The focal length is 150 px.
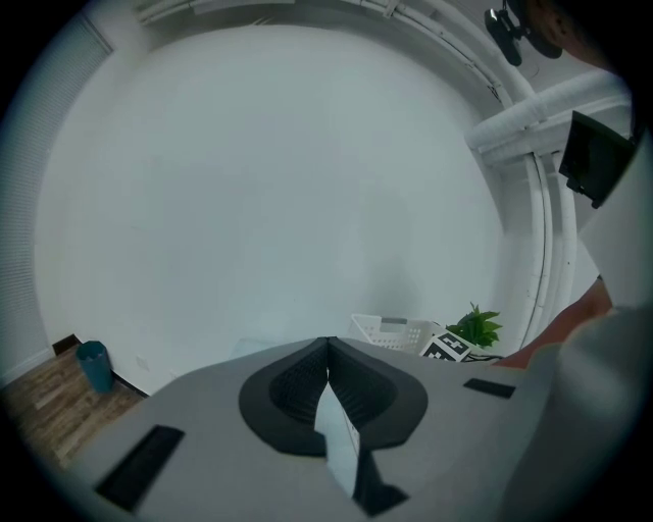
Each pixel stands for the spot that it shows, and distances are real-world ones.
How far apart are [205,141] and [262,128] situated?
22.4 cm

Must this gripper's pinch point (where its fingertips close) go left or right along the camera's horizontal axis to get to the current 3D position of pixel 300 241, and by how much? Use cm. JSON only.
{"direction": "left", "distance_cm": 9.2}

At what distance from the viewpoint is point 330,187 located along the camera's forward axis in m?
0.494

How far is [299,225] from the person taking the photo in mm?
485

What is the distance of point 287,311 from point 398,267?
439 millimetres

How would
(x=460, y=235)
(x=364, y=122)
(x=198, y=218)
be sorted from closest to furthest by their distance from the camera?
(x=198, y=218)
(x=364, y=122)
(x=460, y=235)

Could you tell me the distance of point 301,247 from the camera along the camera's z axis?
1.610ft

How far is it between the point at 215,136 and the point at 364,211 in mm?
631

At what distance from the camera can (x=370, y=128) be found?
1.655 feet

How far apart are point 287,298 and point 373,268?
1.050 ft

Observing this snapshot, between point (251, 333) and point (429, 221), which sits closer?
point (251, 333)

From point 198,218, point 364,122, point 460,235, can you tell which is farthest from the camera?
point 460,235

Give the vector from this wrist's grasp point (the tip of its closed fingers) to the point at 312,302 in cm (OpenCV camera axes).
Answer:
(-5.4, 8.3, 39.7)

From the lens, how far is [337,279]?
519 millimetres

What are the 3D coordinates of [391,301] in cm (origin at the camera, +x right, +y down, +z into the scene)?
(25.2, 15.2, 56.0)

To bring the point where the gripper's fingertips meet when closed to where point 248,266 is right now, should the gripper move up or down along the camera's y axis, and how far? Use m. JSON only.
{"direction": "up", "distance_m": 0.039}

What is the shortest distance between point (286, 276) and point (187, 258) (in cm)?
35.6

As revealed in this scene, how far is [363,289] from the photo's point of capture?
0.539 metres

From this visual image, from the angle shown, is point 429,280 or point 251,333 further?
point 429,280

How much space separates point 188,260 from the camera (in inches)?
16.55

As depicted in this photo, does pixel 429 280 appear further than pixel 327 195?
Yes

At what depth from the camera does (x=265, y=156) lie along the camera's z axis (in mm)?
446

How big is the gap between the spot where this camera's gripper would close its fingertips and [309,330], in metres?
0.436

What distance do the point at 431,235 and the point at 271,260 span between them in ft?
2.125

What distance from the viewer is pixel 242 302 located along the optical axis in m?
0.464

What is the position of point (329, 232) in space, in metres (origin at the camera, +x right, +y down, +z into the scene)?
(0.009, -0.097, 0.504)

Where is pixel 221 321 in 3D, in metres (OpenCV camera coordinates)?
(-0.356, 0.204, 0.447)
